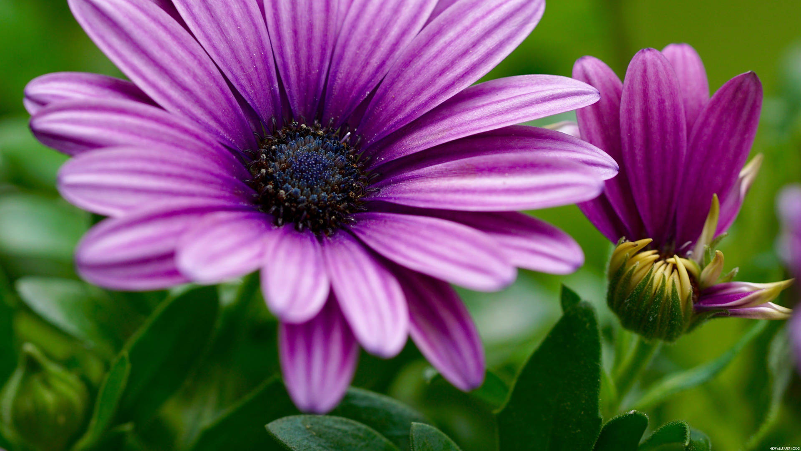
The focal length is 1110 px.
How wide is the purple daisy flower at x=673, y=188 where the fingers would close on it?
2.3 centimeters
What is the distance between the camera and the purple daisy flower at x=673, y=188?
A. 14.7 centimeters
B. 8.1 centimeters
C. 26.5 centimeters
A
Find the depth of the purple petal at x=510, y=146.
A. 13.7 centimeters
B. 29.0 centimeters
A
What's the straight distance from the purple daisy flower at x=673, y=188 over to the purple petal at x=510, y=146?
2.5 centimeters
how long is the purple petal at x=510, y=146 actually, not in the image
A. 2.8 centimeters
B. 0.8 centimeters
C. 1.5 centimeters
A
